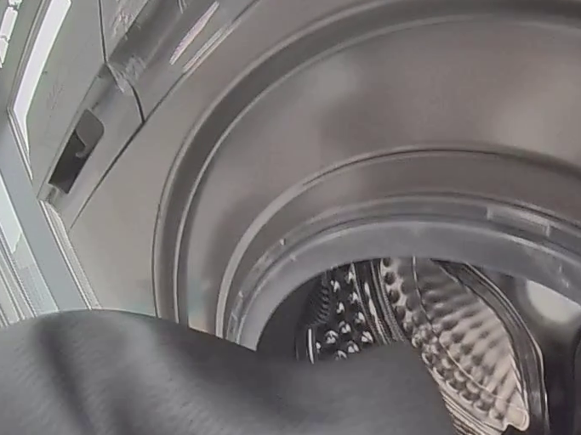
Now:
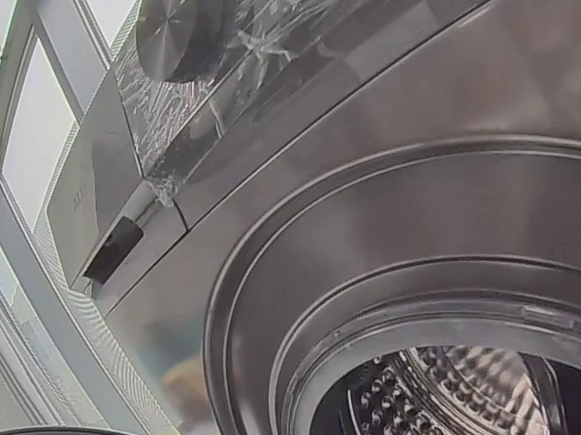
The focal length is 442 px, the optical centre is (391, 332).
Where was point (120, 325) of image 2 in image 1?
[80, 240]
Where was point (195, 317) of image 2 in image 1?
[147, 223]
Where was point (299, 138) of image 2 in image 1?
[261, 4]
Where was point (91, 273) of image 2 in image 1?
[55, 179]
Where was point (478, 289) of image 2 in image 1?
[444, 186]
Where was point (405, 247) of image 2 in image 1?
[364, 133]
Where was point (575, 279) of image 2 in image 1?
[560, 176]
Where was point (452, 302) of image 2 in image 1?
[412, 200]
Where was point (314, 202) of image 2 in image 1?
[270, 80]
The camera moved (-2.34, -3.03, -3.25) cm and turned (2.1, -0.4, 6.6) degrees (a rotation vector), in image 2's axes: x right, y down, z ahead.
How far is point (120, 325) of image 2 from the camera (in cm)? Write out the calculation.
Match in image 1: (80, 240)
Lens distortion: too large to triangulate
Estimated depth ~ 35.8 cm
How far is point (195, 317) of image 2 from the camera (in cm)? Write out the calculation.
Match in image 1: (147, 223)
Lens distortion: too large to triangulate
Estimated depth ~ 28.9 cm
